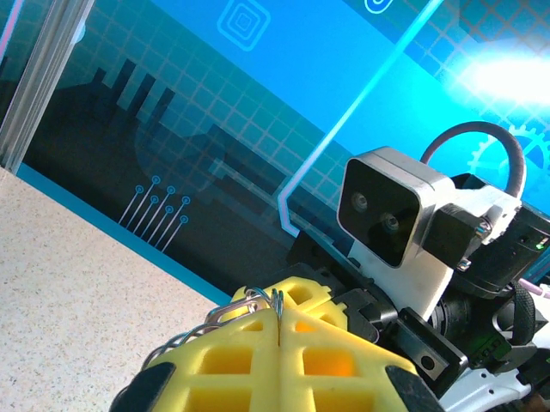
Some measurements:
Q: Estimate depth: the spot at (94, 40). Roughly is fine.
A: Roughly 24 inches.
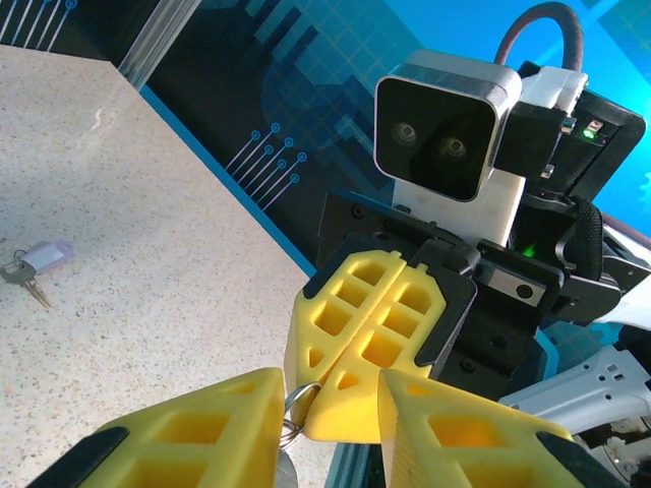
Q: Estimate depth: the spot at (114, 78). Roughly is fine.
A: Roughly 27 inches.
